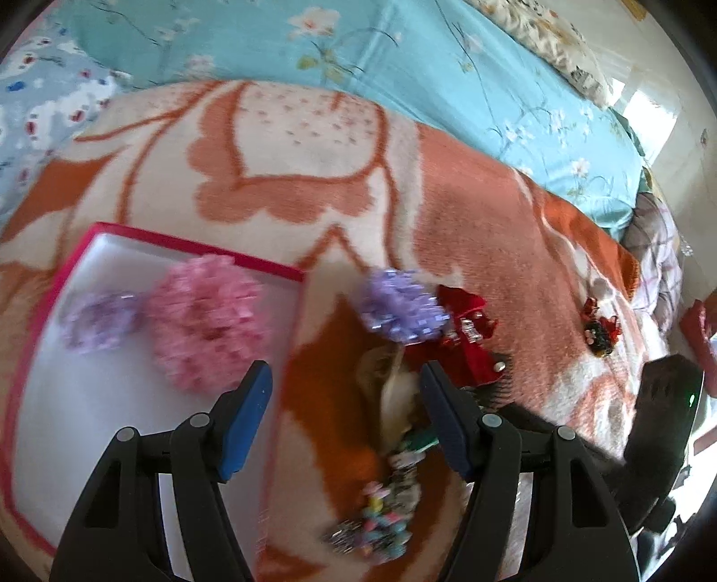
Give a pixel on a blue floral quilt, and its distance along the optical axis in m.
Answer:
(403,67), 0.287 m

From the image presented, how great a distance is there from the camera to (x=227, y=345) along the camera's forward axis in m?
0.16

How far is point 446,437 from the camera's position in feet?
0.26

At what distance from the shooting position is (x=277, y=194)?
0.885 ft

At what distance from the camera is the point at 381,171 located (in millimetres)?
328

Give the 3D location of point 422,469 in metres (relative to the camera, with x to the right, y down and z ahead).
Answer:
(0.063, 0.142, 0.183)

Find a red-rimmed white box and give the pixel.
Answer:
[112, 399]

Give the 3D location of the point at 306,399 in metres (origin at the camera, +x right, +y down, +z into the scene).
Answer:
(-0.027, 0.076, 0.187)

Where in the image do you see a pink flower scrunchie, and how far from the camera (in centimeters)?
(209, 327), 15.7 centimeters

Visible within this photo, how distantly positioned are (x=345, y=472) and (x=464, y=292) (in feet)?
0.68

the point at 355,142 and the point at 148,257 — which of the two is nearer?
the point at 148,257

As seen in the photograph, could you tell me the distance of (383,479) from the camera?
0.18 meters

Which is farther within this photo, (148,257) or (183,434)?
(148,257)

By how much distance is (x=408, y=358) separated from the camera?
0.20 m

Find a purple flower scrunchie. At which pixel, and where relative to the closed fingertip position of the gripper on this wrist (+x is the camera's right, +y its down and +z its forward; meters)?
(401, 309), offset (0.043, -0.022, 0.074)

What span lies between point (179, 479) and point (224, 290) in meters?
0.14

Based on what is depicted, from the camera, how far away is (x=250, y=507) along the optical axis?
0.13m

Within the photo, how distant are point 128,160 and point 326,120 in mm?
261

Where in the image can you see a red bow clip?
(468, 340)

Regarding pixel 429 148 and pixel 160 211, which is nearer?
pixel 160 211

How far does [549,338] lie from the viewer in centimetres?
26.5

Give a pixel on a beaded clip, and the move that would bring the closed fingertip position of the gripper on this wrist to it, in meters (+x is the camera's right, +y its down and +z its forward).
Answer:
(381, 524), offset (0.027, 0.132, 0.016)

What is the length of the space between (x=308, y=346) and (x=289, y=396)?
43 mm
